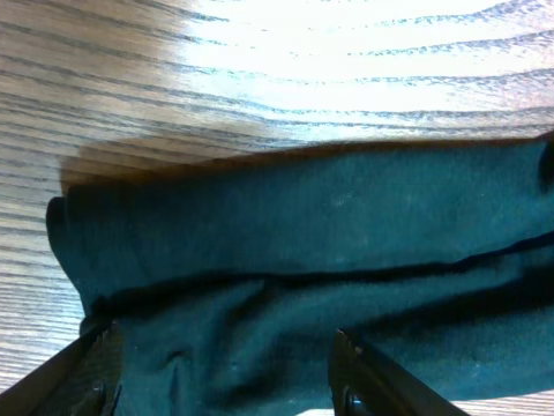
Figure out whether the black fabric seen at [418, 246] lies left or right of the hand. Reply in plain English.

With the gripper as reference, the black fabric seen at [418, 246] sits to the right.

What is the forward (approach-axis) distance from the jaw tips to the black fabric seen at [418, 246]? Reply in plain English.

Projected onto the approach axis, the distance from the fingertips to the black fabric seen at [418, 246] comes to 50 millimetres.

